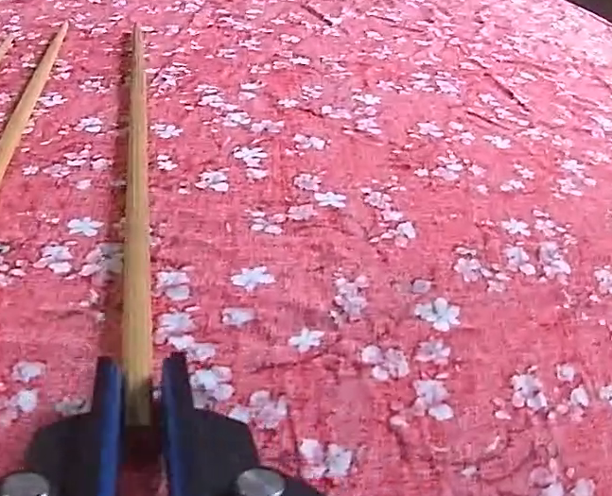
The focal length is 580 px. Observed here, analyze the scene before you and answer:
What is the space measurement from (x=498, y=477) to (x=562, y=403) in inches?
1.23

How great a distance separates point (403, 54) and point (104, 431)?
28.8 centimetres

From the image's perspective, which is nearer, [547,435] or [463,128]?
[547,435]

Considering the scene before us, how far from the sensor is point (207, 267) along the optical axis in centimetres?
15.9

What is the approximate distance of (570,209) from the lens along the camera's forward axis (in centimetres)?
20.6

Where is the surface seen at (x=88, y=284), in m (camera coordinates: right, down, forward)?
(-0.058, 0.010, 0.148)

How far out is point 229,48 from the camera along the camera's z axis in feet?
0.989

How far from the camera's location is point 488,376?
14.3 cm

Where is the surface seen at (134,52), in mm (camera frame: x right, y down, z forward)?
(-85, -102, 279)

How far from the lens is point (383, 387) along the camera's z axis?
5.37 inches

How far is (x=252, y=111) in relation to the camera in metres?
0.236

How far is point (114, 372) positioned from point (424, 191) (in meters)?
0.129

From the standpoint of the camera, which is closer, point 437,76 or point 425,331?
point 425,331

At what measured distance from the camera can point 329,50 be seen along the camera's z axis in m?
0.312

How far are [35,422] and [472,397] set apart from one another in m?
0.103

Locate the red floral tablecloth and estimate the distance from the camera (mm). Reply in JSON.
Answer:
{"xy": [475, 232], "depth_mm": 187}

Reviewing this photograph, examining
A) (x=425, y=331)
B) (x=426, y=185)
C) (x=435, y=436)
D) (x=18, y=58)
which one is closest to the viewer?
(x=435, y=436)

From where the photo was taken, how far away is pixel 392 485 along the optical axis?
116 mm
